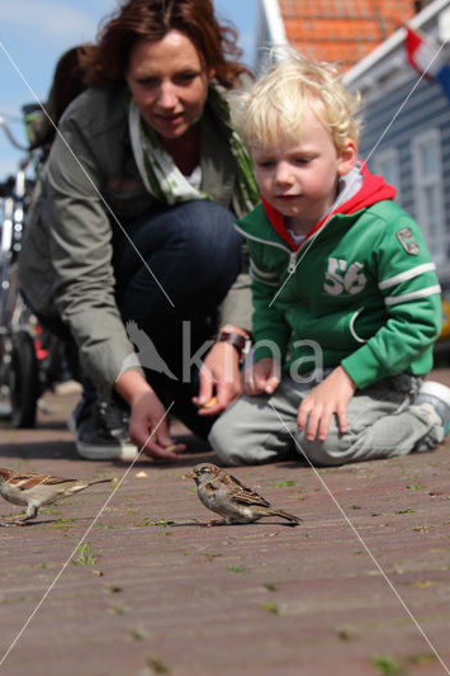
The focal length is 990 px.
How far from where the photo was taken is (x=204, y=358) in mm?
5241

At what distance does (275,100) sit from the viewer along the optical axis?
4.01m

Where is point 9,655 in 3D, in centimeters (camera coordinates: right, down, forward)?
(-38, 56, 175)

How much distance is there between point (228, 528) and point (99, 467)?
181 centimetres

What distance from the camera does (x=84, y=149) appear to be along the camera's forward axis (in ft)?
16.2

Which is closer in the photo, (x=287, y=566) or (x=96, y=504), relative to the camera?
(x=287, y=566)

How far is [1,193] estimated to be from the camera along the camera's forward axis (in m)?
8.24

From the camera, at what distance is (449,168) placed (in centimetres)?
1723

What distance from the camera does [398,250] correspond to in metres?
3.99

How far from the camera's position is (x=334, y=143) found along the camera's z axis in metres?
4.12

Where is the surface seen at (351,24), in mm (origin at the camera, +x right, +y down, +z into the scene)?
(2934, -7245, 23097)

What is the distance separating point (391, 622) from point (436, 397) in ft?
8.93

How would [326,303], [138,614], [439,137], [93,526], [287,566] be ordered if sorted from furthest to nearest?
[439,137]
[326,303]
[93,526]
[287,566]
[138,614]

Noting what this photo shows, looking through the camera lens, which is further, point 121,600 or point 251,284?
point 251,284

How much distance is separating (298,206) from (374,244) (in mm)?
351

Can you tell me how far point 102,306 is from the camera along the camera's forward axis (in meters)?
4.83

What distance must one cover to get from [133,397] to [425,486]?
1457 millimetres

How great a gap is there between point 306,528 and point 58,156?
112 inches

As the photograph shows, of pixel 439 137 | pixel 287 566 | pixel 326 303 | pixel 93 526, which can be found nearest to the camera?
pixel 287 566

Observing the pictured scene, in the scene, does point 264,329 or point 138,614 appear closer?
point 138,614

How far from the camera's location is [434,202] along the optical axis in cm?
1845

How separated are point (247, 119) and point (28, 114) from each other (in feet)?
14.4

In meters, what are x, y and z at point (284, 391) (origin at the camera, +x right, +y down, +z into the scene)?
(0.27, 0.24, 4.51)
